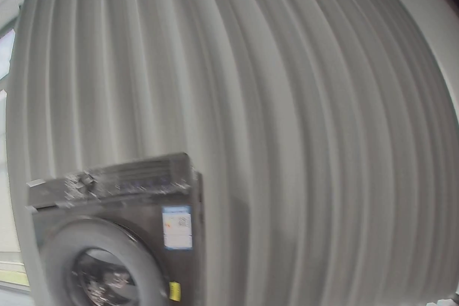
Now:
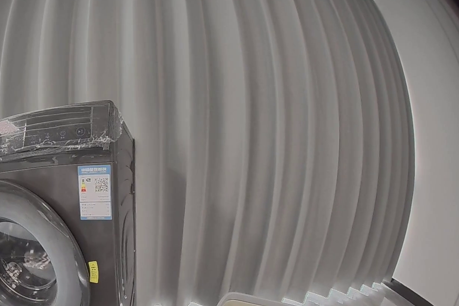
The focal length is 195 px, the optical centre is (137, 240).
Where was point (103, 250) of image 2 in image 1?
[184, 275]
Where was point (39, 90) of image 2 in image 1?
[111, 131]
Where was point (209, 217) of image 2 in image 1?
[274, 240]
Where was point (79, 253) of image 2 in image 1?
[161, 278]
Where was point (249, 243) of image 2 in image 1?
[313, 264]
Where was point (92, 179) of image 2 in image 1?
[175, 217]
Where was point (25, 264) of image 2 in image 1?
[110, 284]
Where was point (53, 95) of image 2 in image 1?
[123, 135]
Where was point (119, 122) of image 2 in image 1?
[194, 170]
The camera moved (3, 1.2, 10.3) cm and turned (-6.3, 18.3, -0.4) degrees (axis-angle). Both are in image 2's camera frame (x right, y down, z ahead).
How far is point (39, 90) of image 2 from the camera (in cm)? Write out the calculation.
In image 1: (111, 131)
Lens distortion: too large to triangulate
Estimated depth ~ 67.2 cm
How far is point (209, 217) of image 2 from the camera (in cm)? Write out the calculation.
In image 1: (274, 240)
Lens distortion: too large to triangulate
Estimated depth ~ 85.9 cm
